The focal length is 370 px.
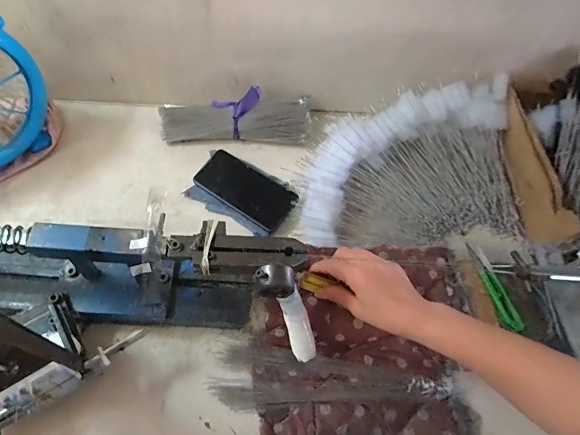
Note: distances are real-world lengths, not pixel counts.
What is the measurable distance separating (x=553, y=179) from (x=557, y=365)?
0.286 meters

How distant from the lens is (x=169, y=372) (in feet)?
1.518

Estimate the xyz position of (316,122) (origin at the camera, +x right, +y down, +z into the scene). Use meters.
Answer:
(0.040, -0.159, 0.632)

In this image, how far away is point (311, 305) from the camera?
1.548 ft

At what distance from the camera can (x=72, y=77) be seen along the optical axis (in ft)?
2.049

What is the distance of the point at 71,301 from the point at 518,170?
67.2 cm

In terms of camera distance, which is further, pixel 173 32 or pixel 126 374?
pixel 173 32

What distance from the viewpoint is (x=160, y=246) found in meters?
0.376

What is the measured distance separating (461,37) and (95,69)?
0.596 m

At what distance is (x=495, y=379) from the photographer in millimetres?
398

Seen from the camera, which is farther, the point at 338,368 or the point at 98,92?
the point at 98,92

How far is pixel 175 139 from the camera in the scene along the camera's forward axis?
0.629 meters

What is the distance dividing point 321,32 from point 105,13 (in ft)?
1.099

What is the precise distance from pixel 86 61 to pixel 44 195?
24.3 cm

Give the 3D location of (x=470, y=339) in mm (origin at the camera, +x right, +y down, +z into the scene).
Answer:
(169, 116, 397)

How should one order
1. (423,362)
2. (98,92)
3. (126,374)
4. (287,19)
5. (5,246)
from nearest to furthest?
(5,246), (126,374), (423,362), (287,19), (98,92)

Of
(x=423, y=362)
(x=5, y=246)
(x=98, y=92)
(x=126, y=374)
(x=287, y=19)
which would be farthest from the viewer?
(x=98, y=92)

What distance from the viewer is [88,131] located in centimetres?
62.9

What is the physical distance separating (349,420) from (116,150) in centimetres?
54.0

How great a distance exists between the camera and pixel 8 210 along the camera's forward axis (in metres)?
0.527

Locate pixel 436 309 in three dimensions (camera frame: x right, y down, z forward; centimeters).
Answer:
(14.7, 9.5, 42.2)

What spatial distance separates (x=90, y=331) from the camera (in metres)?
0.456
